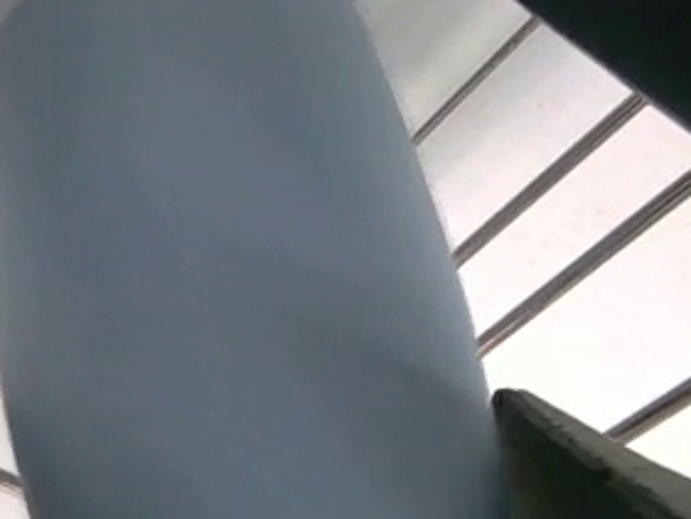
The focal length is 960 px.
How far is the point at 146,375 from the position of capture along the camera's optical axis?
0.384ft

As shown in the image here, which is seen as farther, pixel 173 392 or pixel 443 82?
pixel 443 82

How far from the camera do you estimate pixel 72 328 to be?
0.12m

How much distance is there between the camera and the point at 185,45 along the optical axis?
14.6 cm

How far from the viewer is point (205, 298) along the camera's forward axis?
12.2 cm

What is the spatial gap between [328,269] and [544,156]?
0.12 meters

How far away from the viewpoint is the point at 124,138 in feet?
0.45

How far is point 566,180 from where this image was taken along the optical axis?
0.24 meters

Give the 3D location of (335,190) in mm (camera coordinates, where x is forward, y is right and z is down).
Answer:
(138, -2, -10)

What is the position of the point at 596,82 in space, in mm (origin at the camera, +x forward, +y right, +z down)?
(221, 54, -39)

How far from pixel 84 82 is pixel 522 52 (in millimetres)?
106

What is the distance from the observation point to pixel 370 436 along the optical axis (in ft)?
0.38

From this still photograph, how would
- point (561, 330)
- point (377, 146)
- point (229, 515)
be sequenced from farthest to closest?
1. point (561, 330)
2. point (377, 146)
3. point (229, 515)

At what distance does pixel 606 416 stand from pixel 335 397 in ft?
0.64

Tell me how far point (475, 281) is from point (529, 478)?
0.12 m

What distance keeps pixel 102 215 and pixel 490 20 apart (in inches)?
4.32

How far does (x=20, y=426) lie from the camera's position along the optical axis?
12.7 centimetres

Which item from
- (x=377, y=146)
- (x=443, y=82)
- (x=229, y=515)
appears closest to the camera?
(x=229, y=515)

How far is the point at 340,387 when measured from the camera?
11.9 centimetres

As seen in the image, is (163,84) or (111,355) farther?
(163,84)

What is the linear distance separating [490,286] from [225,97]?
0.13 meters

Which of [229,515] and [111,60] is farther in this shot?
[111,60]

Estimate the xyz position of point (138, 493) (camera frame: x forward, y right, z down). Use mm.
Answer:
(111, -24, 28)
